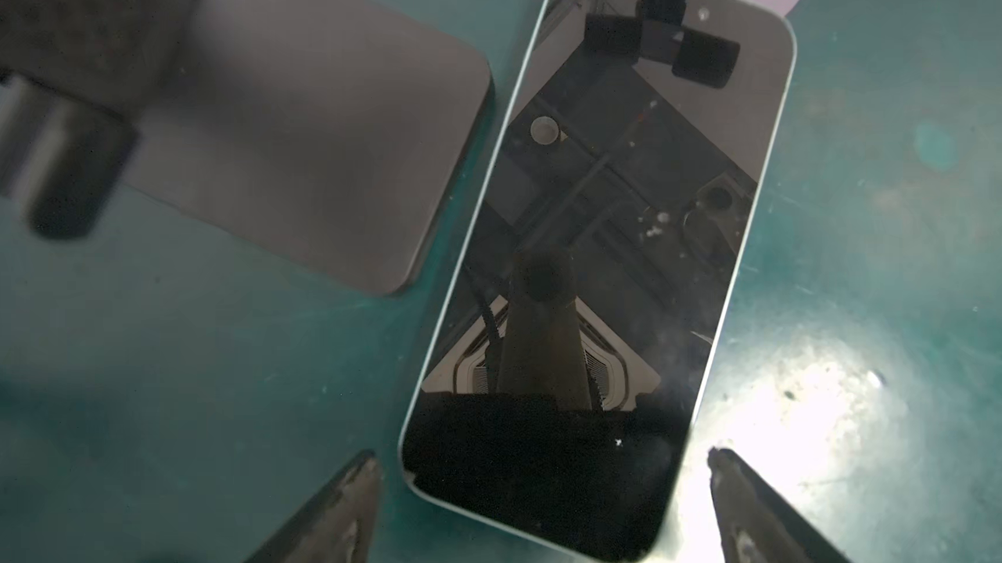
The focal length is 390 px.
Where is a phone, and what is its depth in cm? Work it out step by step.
Position in the image: (548, 422)
Endpoints: (475, 215), (728, 298)
Apparent size = √((728 − 475)² + (298 − 215)²) = 266 px
Real size ≈ 7.2 cm
Depth = focal length × real size ÷ apparent size = 390 × 7.2 ÷ 266 = 10.6 cm
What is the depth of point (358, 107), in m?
0.11
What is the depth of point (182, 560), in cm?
10.3
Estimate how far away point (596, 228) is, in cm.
10.6
